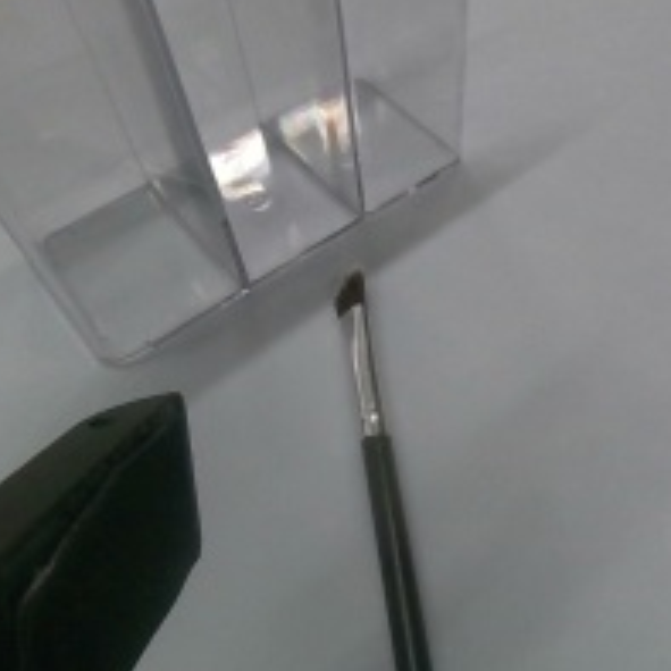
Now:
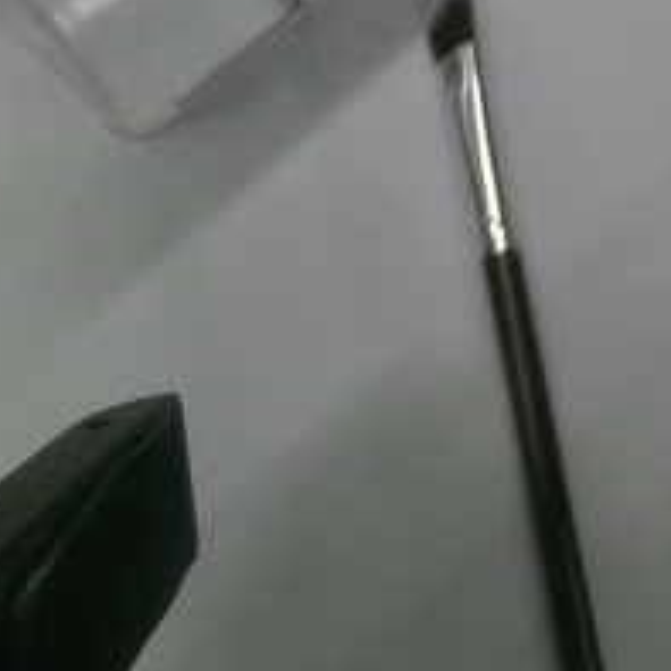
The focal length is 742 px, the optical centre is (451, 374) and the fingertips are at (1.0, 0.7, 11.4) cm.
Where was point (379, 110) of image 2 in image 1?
[295, 349]
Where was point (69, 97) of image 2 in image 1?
[77, 341]
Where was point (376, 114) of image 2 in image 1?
[292, 351]
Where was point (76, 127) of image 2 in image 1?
[78, 359]
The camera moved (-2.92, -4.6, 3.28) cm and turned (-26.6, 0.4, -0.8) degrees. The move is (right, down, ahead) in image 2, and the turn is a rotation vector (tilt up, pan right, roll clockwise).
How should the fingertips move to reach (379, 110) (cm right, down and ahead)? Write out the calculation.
Match in image 1: (295, 349)
Lens distortion: small
With the camera's turn undone = (295, 349) rotated by (26.6, -0.4, 0.8) degrees = (271, -32)
Parallax in y = -32 − 110 = -142 px
Pixels from centre = -32 − 374 = -406 px
Depth = (focal length × move down − pixels from centre × move ahead) / parallax = (742 × (-4.6) − (-406) × 3.28) / (-142) = (-3413.2 − (-1331.68)) / (-142) = -2081.52 / (-142) = 14.7 cm
Right of the camera = (x − centre x) × depth / focal length = (379 − 451) × 14.7 / 742 = -1.4 cm
Down from the camera = (y − centre y) × depth / focal length = (110 − 374) × 14.7 / 742 = -5.2 cm
From the fingertips = (right, down, depth) − fingertips = (-1.4, -5.2, 14.7) − (1.0, 0.7, 11.4) = (-2.4, -5.9, 3.3) cm
Would the fingertips close on that exact spot? no
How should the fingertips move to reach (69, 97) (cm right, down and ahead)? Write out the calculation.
Match in image 1: (77, 341)
Lens distortion: small
With the camera's turn undone = (77, 341) rotated by (26.6, -0.4, 0.8) degrees = (18, -47)
Parallax in y = -47 − 97 = -144 px
Pixels from centre = -47 − 374 = -421 px
Depth = (focal length × move down − pixels from centre × move ahead) / parallax = (742 × (-4.6) − (-421) × 3.28) / (-144) = (-3413.2 − (-1380.88)) / (-144) = -2032.32 / (-144) = 14.1 cm
Right of the camera = (x − centre x) × depth / focal length = (69 − 451) × 14.1 / 742 = -7.3 cm
Down from the camera = (y − centre y) × depth / focal length = (97 − 374) × 14.1 / 742 = -5.3 cm
From the fingertips = (right, down, depth) − fingertips = (-7.3, -5.3, 14.1) − (1.0, 0.7, 11.4) = (-8.3, -6.0, 2.7) cm
Would the fingertips close on that exact spot? no
